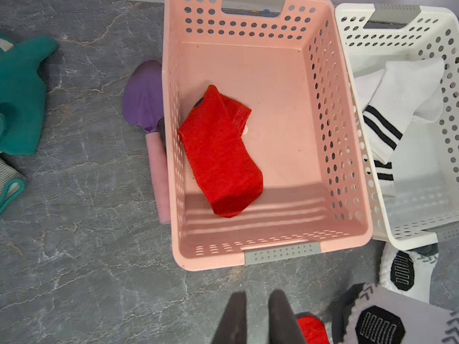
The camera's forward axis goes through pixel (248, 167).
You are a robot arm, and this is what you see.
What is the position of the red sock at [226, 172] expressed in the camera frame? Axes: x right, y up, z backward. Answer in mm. (-32, -6, -305)
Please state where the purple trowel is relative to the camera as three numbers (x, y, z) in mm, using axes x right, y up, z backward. (-133, 62, -302)
